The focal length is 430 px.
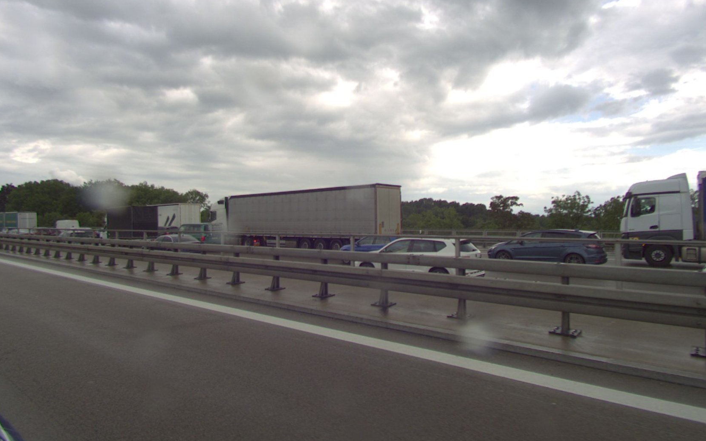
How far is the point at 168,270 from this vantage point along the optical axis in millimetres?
11821

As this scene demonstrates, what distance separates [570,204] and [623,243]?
237 feet

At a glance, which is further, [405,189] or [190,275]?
[405,189]

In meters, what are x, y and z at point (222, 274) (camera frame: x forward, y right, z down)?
(10.85, -3.36, 1.35)

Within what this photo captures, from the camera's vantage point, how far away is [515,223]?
49884mm

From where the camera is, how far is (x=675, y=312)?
14.3ft

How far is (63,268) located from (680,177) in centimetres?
2428

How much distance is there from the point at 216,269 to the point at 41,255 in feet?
47.9

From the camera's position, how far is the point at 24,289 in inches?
376

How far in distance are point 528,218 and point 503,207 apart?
2.95 metres

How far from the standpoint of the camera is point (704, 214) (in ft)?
59.0

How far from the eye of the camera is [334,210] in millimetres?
24759

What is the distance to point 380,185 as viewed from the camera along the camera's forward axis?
22.8m

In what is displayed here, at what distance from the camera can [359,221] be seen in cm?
2357

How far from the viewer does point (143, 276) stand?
441 inches

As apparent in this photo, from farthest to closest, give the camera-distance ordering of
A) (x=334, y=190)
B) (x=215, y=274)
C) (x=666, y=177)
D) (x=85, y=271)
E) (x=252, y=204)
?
1. (x=252, y=204)
2. (x=334, y=190)
3. (x=666, y=177)
4. (x=85, y=271)
5. (x=215, y=274)

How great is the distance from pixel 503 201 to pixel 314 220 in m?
31.2

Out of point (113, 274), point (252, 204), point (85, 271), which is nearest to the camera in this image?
point (113, 274)

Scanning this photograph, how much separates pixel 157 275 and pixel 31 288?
8.92 ft

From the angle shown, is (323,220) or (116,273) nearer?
(116,273)

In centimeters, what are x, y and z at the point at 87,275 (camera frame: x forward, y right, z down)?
(1178, -750, 153)

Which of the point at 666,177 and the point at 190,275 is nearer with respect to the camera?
the point at 190,275

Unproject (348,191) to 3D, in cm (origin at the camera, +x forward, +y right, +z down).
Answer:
(2418, -27, -160)
